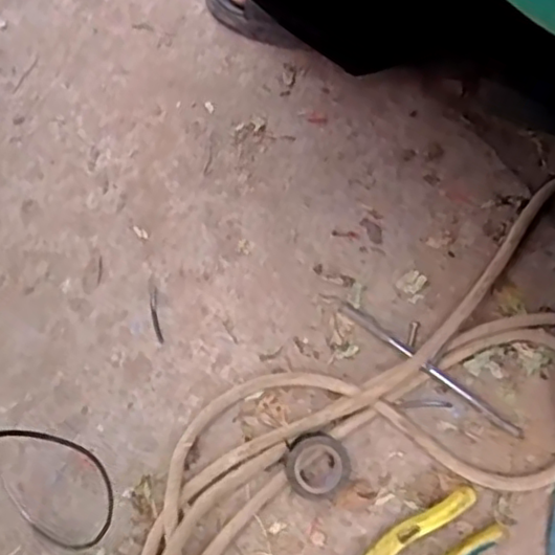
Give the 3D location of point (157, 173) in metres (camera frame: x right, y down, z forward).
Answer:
(-0.113, -0.099, 0.622)

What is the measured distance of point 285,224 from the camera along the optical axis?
0.613 metres

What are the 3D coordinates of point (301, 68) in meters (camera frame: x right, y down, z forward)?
(0.023, -0.207, 0.654)

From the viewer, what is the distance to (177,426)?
22.18 inches

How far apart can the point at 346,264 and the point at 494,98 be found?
226 millimetres

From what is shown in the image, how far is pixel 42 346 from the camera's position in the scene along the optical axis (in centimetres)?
57.4

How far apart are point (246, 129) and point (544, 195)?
28.3 cm

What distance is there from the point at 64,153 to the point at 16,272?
0.123 meters

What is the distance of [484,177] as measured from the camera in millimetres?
628

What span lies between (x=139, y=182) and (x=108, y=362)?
172mm

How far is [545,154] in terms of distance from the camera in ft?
2.110

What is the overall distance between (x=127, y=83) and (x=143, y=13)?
81mm

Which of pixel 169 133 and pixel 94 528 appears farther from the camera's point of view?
pixel 169 133

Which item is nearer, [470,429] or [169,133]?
[470,429]

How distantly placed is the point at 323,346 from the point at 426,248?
5.27 inches

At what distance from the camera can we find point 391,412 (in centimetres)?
54.8

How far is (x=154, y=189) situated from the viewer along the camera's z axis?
2.033 ft

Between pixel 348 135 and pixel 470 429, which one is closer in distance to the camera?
pixel 470 429

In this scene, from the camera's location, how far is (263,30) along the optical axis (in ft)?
2.140

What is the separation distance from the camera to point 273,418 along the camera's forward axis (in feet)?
1.860

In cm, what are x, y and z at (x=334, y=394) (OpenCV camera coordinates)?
(4.9, 10.1, 56.7)
